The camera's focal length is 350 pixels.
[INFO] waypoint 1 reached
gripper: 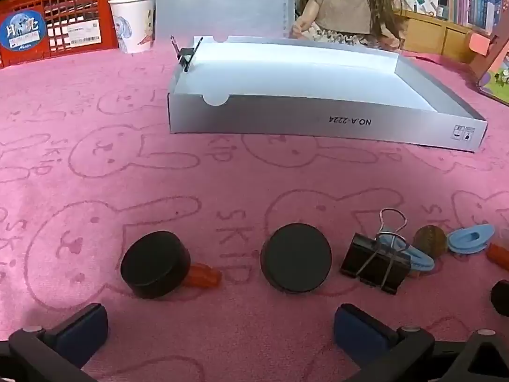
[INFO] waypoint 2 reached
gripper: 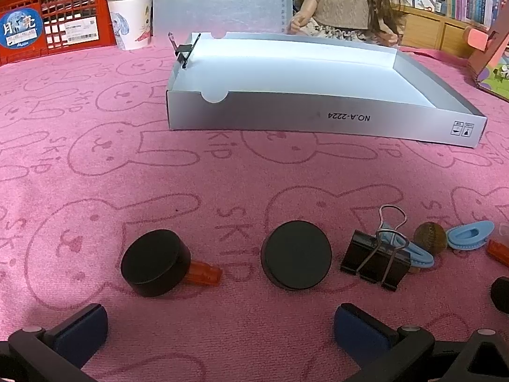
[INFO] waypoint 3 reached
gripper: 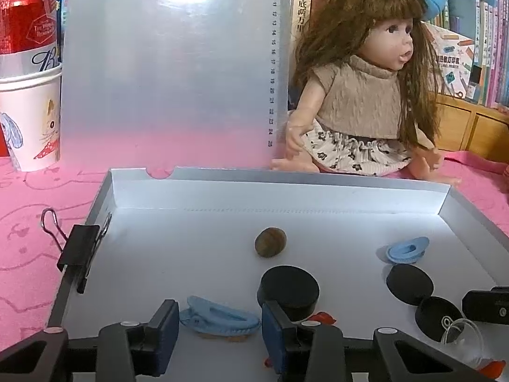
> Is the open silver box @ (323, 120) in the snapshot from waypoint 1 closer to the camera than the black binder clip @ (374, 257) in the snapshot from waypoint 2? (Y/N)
N
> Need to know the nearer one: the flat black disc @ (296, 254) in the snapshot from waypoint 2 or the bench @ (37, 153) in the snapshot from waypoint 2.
the flat black disc
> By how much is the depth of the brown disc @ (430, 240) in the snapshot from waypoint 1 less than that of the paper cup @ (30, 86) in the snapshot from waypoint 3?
8.7 cm
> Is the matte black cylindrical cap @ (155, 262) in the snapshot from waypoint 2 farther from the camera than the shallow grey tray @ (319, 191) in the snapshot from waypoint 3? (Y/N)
N
